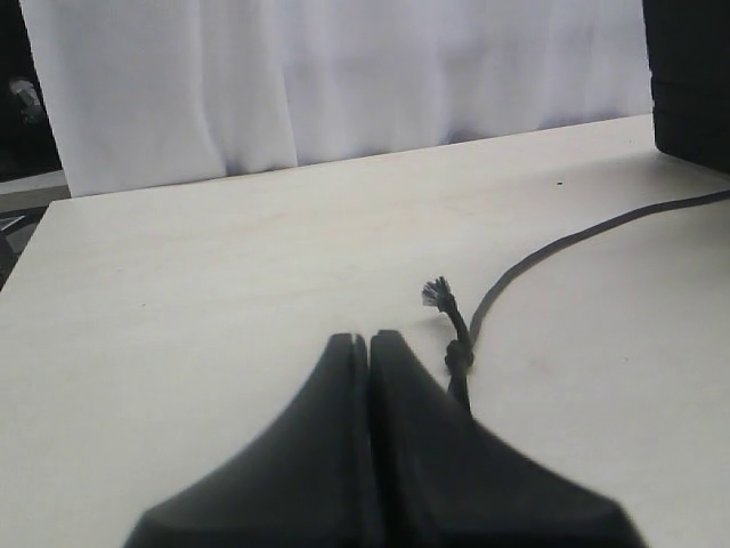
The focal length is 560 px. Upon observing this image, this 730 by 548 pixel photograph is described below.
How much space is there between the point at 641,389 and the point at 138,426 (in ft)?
1.03

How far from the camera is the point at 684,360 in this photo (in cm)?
37.1

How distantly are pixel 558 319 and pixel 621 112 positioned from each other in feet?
1.46

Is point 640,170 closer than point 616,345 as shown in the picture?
No

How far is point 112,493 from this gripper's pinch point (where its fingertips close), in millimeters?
262

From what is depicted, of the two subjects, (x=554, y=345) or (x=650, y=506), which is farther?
(x=554, y=345)

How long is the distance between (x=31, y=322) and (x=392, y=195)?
34.9 centimetres

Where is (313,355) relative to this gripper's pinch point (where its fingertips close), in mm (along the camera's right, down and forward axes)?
(-37, 44, 278)

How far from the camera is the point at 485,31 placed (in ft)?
2.13

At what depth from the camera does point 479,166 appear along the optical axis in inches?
25.37

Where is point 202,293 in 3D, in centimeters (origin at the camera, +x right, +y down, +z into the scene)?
(-13.4, 3.8, 47.0)

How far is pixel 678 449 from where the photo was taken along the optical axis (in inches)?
12.41

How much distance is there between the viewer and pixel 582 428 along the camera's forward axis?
1.087ft

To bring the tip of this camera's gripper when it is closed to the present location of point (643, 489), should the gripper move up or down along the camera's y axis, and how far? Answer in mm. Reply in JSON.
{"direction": "down", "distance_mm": 94}

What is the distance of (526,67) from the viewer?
68.2 cm

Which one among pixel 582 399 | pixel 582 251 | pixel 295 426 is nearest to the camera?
pixel 295 426

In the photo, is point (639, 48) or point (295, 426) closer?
point (295, 426)

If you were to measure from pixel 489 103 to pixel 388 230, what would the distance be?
0.861 feet

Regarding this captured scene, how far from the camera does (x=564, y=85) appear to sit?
70.4 cm

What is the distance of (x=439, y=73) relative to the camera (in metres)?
0.66

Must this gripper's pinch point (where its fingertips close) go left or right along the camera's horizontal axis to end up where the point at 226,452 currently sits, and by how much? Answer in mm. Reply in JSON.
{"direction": "left", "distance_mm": 82}

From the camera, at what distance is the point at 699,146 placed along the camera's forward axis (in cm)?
56.8

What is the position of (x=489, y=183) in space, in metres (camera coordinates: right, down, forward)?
(0.137, -0.071, 0.607)

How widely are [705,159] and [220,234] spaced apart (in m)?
0.49

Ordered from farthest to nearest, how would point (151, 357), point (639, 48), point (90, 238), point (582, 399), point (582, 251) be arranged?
point (639, 48) > point (90, 238) > point (582, 251) > point (151, 357) > point (582, 399)

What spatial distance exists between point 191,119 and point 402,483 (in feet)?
1.99

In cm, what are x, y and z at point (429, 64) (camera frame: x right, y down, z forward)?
(7.7, -21.2, 65.1)
